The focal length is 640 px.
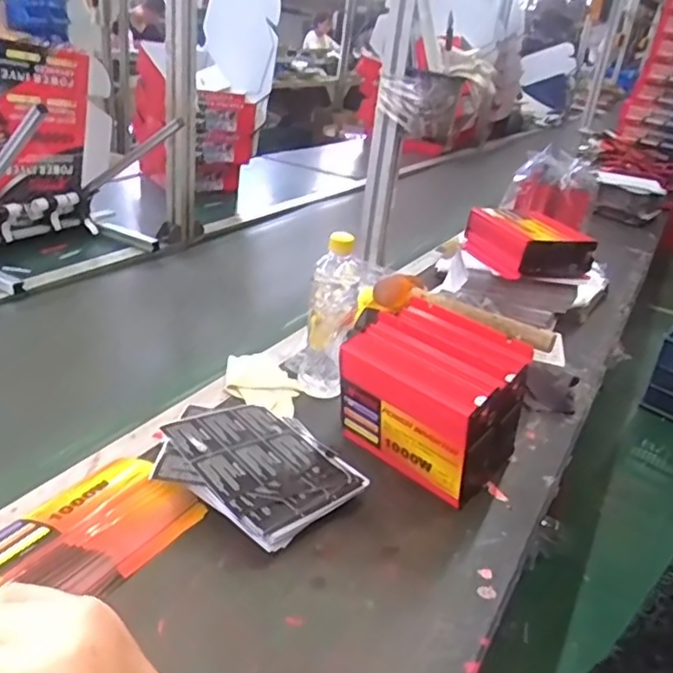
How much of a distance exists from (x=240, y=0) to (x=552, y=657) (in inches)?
61.19

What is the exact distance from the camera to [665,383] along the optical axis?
6.956 ft

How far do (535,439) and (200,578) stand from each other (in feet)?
1.488

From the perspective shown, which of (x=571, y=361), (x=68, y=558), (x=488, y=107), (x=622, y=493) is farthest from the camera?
(x=488, y=107)

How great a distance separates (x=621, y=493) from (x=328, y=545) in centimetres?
145.6

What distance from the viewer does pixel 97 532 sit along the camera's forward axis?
0.544 metres

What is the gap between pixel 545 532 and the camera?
1.575 meters

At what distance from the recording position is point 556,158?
142.0 cm

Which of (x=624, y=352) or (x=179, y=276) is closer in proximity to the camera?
(x=179, y=276)

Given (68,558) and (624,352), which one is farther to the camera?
(624,352)

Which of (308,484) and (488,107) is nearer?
(308,484)

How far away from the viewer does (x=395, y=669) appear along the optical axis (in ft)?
1.662

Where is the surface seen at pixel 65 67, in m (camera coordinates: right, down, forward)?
(-0.464, -0.461, 1.087)

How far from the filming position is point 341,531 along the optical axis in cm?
62.2

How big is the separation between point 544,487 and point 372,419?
0.213m

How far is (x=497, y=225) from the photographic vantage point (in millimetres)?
1018

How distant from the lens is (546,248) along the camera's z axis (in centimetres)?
95.5

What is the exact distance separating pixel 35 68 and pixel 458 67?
0.683 meters

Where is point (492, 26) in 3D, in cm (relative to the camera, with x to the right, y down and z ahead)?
(53.6, -106.8, 218.9)

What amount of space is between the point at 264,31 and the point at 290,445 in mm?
1060

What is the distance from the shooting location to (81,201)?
119.1 cm

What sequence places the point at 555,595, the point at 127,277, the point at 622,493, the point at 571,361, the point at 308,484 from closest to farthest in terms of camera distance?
the point at 308,484, the point at 571,361, the point at 127,277, the point at 555,595, the point at 622,493

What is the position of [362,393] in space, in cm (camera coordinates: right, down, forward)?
(2.8, 6.2, 69.0)
